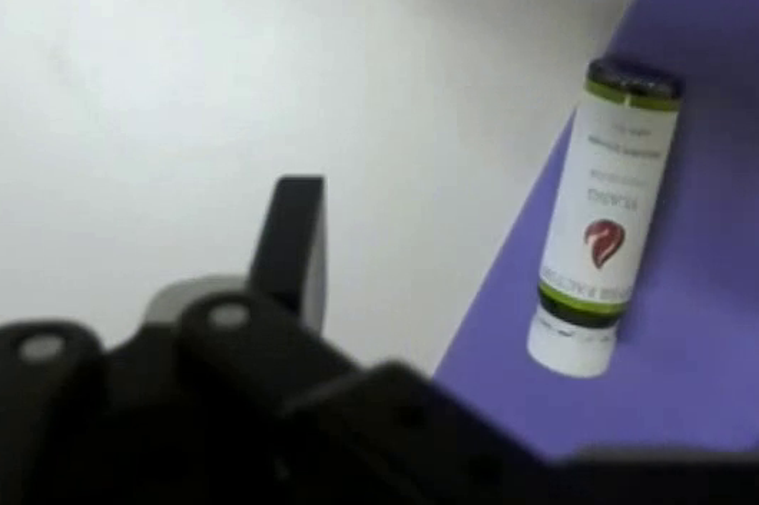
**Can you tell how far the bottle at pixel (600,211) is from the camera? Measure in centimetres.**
Around 25.4 cm.

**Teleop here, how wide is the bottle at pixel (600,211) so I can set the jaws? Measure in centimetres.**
Around 2.4 cm.

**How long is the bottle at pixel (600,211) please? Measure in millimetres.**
Around 82 mm.

